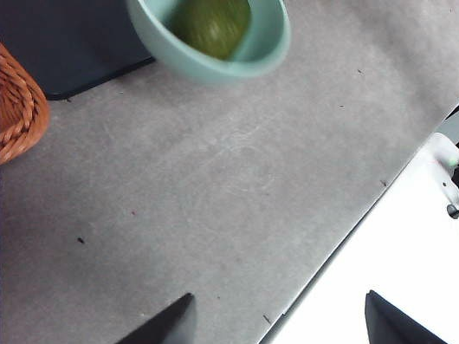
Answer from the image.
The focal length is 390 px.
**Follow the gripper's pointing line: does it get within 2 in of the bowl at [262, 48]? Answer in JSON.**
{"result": false}

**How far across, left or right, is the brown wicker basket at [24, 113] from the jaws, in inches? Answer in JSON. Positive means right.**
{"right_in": -6.4}

